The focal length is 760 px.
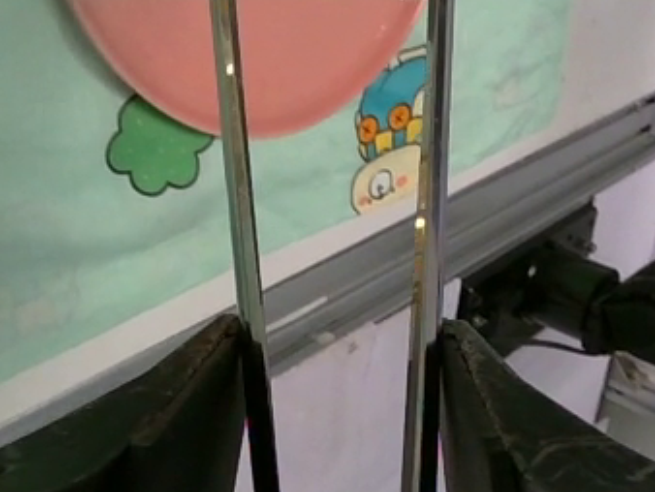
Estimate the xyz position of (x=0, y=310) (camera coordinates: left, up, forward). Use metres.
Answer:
(0.118, -0.024, 0.280)

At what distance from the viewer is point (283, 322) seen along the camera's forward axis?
1.325ft

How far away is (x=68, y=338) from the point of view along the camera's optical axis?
1.007 ft

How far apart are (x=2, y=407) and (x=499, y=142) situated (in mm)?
346

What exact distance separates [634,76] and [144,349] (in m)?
0.500

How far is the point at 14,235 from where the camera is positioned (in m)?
0.273

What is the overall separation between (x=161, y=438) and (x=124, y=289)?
0.232m

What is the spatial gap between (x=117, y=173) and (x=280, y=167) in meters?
0.089

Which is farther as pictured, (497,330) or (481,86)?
(497,330)

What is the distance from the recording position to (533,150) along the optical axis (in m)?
0.550

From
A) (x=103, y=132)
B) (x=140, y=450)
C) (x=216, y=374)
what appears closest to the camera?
(x=140, y=450)

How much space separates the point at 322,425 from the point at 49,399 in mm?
191

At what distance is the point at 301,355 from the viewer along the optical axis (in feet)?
1.383

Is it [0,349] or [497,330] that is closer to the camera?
[0,349]

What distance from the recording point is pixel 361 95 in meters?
0.386

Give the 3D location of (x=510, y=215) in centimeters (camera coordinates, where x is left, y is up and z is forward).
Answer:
(-13.6, 2.2, 55.8)

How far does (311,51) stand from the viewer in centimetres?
33.9

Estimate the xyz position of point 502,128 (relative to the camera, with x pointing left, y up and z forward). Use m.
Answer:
(-0.118, 0.079, 0.506)

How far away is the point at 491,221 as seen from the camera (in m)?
0.540

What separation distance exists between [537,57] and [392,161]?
15.4 cm

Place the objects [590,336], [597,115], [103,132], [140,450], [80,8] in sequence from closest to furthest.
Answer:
[140,450] → [80,8] → [103,132] → [590,336] → [597,115]

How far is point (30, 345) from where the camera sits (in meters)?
0.295

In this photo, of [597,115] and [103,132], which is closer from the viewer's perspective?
[103,132]
